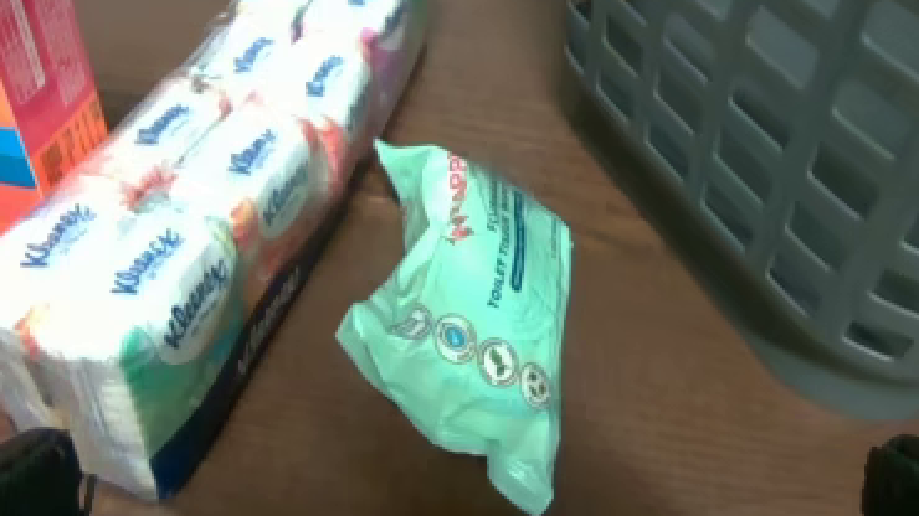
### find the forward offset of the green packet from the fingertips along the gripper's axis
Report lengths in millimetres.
127mm

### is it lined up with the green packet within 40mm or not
nope

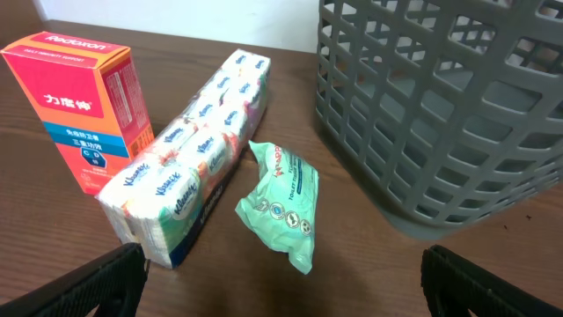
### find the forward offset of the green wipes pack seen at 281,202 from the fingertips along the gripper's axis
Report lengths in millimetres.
123mm

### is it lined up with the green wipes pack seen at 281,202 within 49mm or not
nope

